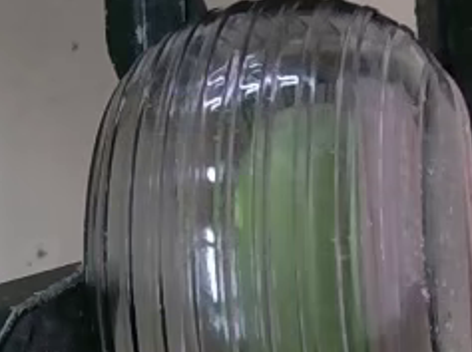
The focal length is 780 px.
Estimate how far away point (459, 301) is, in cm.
9.4
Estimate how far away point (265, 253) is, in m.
0.086
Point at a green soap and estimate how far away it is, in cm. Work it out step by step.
Location: (299, 297)
Endpoints: (238, 279), (359, 273)
Span in the image = √((359 − 238)² + (279 − 273)²) = 121 px
True span ≈ 1.3 cm
Distance = focal length × true span ÷ span in the image = 780 × 1.3 ÷ 121 = 8.4 cm
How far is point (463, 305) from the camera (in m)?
0.094
